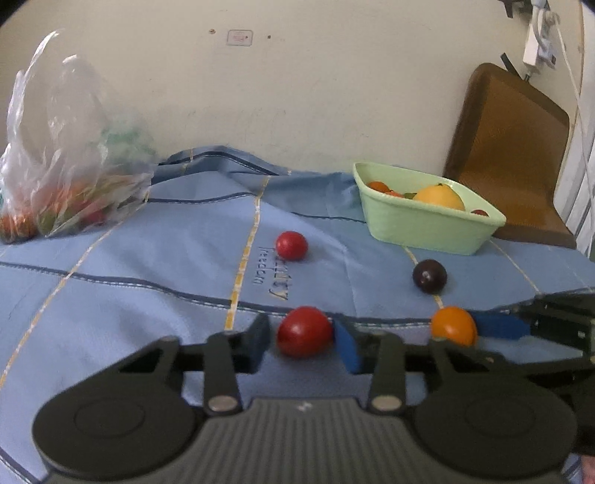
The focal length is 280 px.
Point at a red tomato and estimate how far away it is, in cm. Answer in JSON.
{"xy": [304, 333], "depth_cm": 14.1}
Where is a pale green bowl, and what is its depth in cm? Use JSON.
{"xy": [395, 220], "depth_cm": 25.7}
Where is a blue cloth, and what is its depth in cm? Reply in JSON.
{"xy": [87, 298], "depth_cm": 16.0}
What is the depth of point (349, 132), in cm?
37.9
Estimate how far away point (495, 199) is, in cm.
42.7
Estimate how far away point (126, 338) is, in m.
0.141
